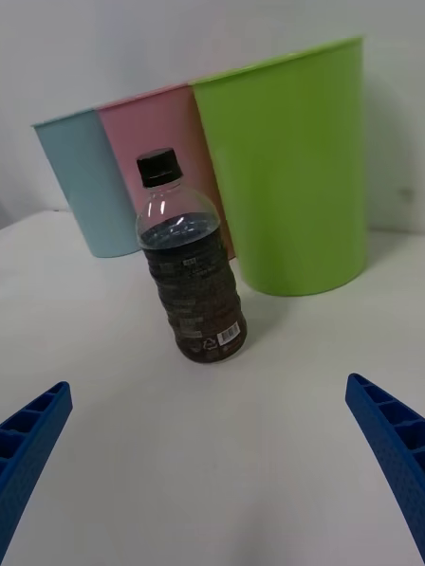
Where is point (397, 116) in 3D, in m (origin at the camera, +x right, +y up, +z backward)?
(0.200, 0.181, -0.403)

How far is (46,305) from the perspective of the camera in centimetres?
51.8

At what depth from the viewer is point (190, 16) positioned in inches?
18.93

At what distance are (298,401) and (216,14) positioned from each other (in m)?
0.463

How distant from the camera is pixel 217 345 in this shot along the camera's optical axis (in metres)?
0.326

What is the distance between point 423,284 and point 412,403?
15.3 cm

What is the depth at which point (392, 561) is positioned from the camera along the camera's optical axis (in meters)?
0.183

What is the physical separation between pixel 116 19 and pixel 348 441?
24.89 inches

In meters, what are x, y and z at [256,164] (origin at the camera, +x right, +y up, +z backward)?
(0.039, 0.107, -0.336)

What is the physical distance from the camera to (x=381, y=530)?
195mm

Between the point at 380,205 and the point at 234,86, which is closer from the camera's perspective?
the point at 234,86

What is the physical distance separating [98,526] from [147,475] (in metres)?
0.042

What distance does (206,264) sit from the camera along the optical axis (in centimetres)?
29.2

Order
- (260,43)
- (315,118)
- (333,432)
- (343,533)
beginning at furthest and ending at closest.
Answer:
(260,43), (315,118), (333,432), (343,533)

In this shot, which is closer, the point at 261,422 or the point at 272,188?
the point at 261,422

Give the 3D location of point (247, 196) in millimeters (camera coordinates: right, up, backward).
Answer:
(33, 83, -360)

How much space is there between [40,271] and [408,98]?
0.589 m

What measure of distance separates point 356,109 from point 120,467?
0.352m

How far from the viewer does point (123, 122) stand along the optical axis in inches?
16.33

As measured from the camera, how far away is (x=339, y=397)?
0.275m

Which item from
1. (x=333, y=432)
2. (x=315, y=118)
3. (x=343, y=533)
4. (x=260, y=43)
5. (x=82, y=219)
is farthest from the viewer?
(x=82, y=219)

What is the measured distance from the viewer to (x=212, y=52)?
49.0 cm
